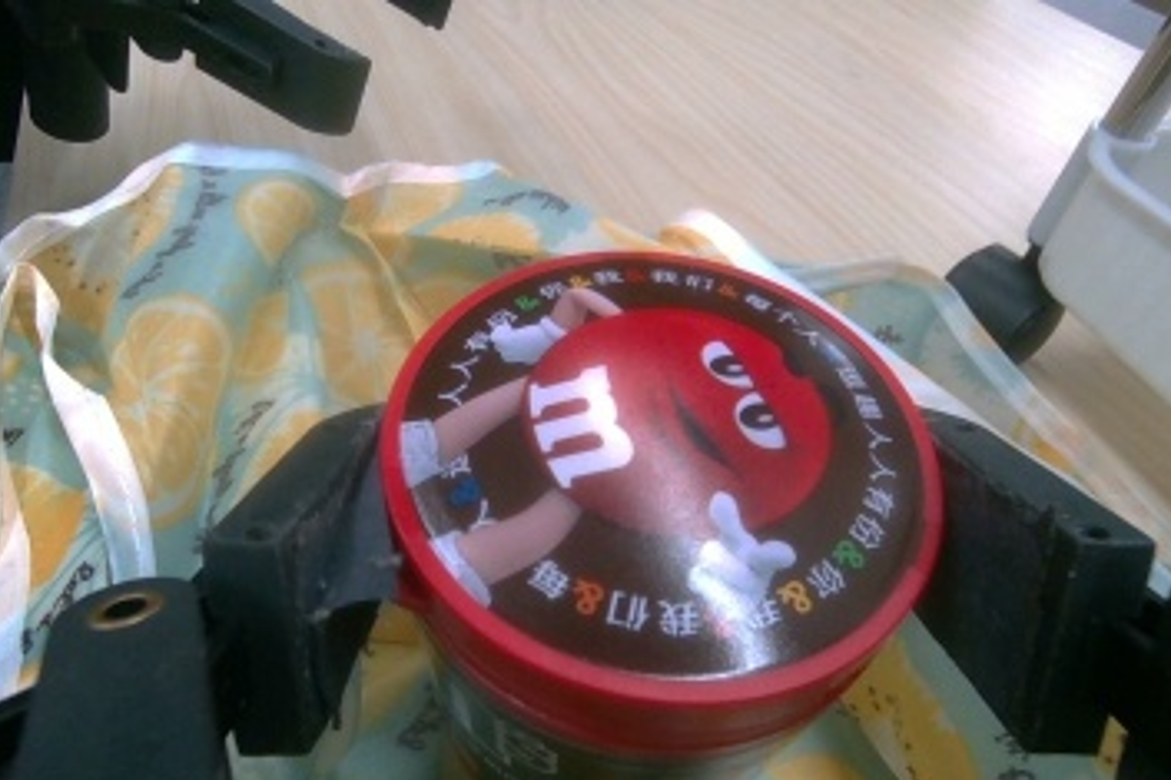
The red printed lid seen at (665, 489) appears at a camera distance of 3.0 in.
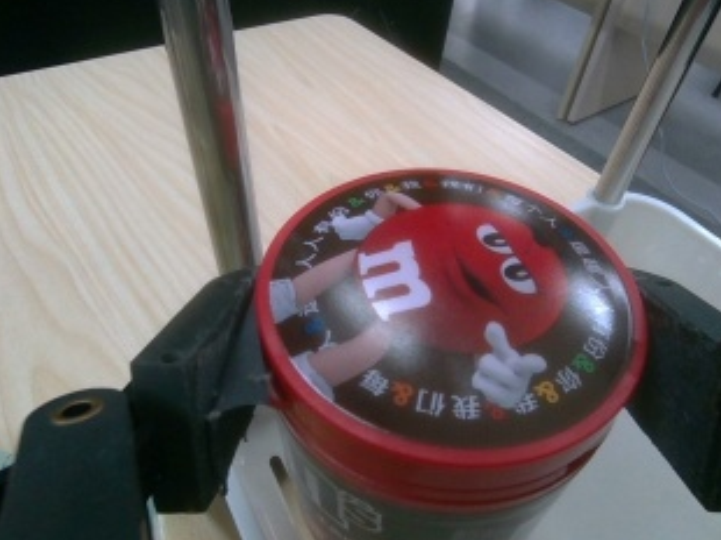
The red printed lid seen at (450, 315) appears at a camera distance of 3.0 in.
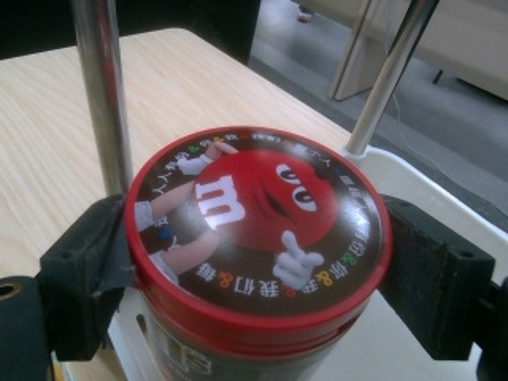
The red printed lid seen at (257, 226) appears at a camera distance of 3.0 in.
